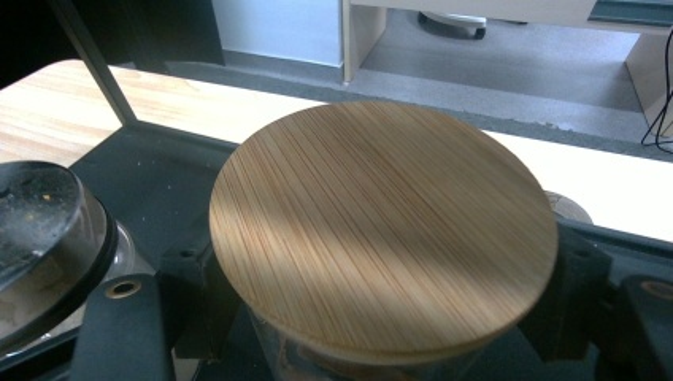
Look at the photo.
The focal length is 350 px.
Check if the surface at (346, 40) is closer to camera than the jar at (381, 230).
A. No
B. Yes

A. No

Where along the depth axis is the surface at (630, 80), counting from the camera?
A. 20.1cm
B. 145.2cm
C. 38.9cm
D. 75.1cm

B. 145.2cm

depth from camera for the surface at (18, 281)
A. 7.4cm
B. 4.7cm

A. 7.4cm

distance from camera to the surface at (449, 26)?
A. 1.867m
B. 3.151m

A. 1.867m

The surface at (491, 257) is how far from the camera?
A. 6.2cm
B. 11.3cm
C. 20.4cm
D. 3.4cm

A. 6.2cm

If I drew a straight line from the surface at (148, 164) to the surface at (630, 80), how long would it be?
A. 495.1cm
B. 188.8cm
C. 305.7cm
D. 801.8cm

B. 188.8cm

